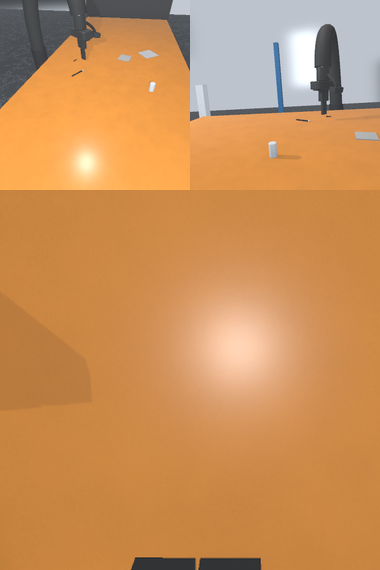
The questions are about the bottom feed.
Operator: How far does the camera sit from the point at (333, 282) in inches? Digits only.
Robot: 5.1
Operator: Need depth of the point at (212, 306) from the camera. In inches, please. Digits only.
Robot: 5.2
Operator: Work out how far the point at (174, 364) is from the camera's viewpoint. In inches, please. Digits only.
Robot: 5.3
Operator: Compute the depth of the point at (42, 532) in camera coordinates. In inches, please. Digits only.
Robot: 5.8
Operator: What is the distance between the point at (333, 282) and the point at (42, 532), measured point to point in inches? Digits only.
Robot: 4.3
